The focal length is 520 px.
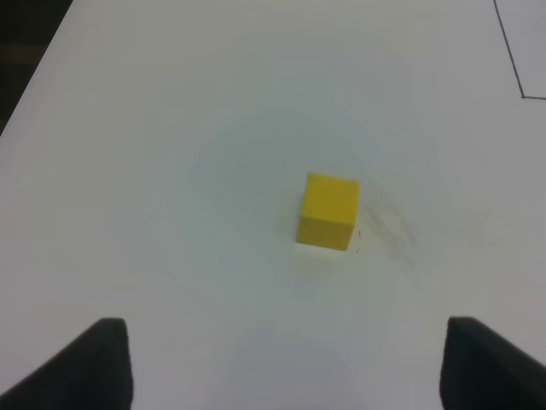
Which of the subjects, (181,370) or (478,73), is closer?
(181,370)

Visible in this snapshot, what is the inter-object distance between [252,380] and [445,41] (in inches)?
13.96

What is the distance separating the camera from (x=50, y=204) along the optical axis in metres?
0.362

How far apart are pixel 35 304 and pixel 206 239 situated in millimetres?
111

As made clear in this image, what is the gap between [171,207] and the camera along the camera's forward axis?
1.198ft

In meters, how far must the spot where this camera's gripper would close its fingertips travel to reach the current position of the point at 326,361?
0.196

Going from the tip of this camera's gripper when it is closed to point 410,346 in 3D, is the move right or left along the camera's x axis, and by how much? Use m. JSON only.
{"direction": "right", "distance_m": 0.077}

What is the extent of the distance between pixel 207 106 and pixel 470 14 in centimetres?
27.8

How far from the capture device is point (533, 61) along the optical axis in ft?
1.544

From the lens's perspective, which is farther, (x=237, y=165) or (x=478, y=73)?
(x=478, y=73)

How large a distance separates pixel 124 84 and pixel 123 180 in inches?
4.00

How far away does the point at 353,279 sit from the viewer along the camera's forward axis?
13.36 inches

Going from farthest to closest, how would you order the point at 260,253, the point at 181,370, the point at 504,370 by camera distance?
the point at 260,253
the point at 181,370
the point at 504,370

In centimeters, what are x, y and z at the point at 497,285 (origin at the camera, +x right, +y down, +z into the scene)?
(14.4, 5.1, 34.2)

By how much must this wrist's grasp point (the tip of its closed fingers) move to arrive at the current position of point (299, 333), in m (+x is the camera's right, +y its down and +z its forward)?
(0.010, 0.046, 0.193)

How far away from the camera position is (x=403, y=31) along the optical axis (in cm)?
48.8

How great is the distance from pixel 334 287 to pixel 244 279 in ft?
0.193

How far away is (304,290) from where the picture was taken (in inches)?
13.11

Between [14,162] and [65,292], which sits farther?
[14,162]

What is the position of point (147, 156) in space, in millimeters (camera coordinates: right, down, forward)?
(-98, -39, 391)

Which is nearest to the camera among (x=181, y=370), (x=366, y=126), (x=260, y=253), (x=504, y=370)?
(x=504, y=370)

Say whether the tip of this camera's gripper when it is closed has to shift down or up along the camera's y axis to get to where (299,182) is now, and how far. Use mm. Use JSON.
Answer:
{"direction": "up", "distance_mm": 49}

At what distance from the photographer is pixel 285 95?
1.426ft

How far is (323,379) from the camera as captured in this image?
302 millimetres

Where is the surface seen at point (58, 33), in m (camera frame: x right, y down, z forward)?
(-0.197, -0.156, 0.468)

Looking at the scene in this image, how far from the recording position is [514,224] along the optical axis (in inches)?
14.58

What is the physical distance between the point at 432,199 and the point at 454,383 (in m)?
0.283
